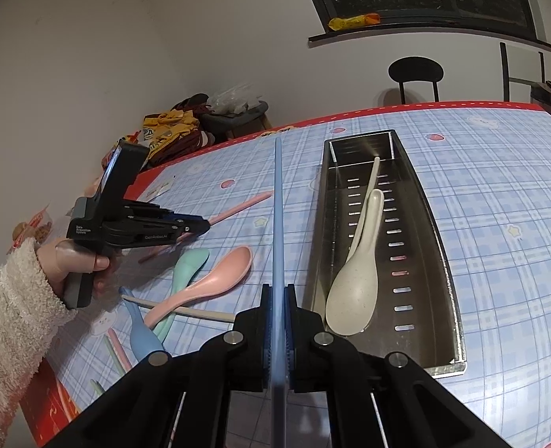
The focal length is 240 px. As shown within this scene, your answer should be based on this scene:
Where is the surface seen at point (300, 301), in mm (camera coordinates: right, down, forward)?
(21, 64, 194)

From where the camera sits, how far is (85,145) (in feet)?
2.216

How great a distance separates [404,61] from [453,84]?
38.5cm

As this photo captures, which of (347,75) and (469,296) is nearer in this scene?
(469,296)

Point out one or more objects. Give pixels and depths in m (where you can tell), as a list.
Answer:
- green spoon (189, 270): 0.253 m
- pink spoon (215, 281): 0.228 m
- cream chopstick (199, 313): 0.212 m
- blue chopstick (277, 218)
- cream spoon (351, 297): 0.165 m
- black chair (417, 72): 0.730 m

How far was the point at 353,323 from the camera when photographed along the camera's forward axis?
157 millimetres

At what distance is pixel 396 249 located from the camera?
0.195 metres

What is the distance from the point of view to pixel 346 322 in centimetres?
16.0

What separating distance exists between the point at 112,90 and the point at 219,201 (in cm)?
91.9

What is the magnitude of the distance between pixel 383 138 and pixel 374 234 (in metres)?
0.148

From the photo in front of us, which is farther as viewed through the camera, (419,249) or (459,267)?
(419,249)

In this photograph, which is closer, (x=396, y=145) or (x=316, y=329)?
(x=316, y=329)

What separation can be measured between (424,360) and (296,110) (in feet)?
4.151

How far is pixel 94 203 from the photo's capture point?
194mm

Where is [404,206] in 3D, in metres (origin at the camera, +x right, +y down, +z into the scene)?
(0.133, -0.019, 0.227)

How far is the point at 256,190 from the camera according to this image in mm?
355

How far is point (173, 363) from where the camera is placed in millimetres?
66

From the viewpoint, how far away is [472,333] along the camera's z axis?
115 millimetres
